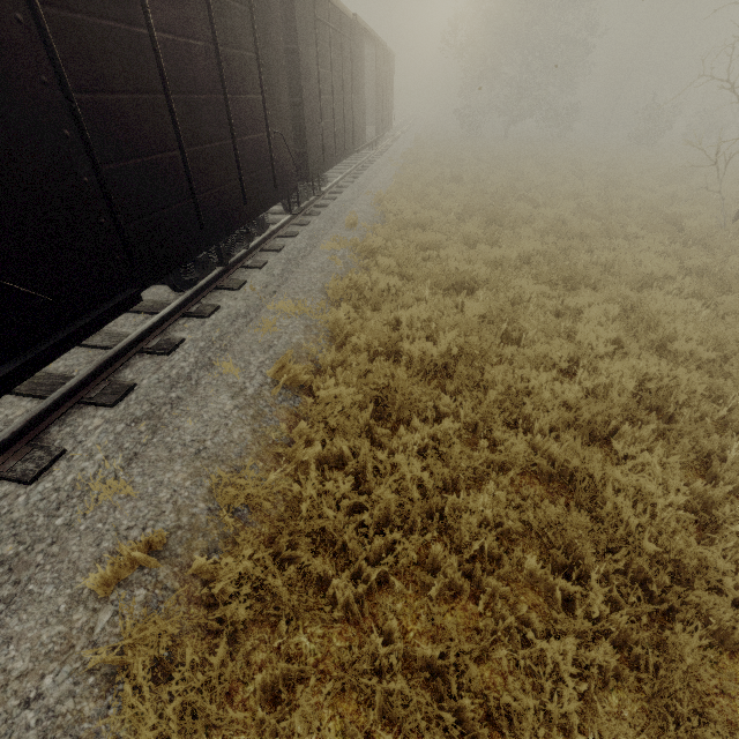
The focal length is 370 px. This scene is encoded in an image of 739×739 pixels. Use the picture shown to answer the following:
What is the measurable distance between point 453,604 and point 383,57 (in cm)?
2209

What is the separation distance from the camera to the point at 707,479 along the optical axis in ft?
13.4

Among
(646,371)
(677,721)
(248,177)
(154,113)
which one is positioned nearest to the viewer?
(677,721)

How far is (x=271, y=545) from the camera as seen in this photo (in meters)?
3.47

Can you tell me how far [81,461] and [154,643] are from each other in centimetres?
193

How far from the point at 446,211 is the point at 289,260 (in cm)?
696

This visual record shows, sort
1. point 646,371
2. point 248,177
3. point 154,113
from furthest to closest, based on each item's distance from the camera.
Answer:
1. point 248,177
2. point 646,371
3. point 154,113

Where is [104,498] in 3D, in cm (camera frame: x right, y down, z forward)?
(-240, 116, 334)

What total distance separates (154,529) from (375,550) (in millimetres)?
1780

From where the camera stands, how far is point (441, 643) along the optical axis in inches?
107

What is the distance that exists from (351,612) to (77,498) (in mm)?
2607

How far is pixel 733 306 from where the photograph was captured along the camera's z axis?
6457 mm

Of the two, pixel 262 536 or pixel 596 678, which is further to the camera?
pixel 262 536

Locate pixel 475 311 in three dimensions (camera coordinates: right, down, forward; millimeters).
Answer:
(1756, -969, 6141)

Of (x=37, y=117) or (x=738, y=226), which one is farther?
(x=738, y=226)

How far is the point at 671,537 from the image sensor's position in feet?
10.3

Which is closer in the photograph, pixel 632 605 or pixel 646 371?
pixel 632 605

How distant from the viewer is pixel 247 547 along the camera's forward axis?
3.06 metres

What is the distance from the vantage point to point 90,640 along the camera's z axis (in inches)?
98.1

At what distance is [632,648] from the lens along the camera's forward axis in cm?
289

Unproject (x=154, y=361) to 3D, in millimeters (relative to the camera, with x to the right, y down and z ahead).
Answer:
(-2812, -98, 4824)

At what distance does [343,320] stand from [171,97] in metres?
3.47

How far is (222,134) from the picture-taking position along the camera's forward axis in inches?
199
